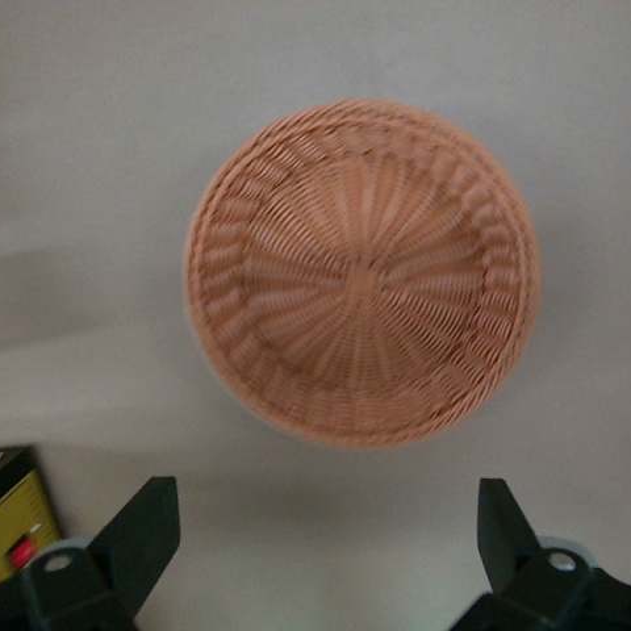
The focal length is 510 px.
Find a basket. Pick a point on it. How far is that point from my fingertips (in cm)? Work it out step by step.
Where the fingertips would meet: at (332, 485), depth: about 16.3 cm
Basket: at (362, 257), depth: about 45.4 cm
Ahead = object depth - fingertip depth = 45.4 - 16.3 = 29.1 cm
Right of the fingertips: about 0.5 cm
Down from the fingertips: about -11.1 cm
Total distance = sqrt(ahead^2 + right^2 + down^2) = sqrt(29.1^2 + 0.5^2 + (-11.1)^2) = 31.1 cm
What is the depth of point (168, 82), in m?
0.426
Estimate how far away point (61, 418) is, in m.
0.521
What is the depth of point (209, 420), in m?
0.520
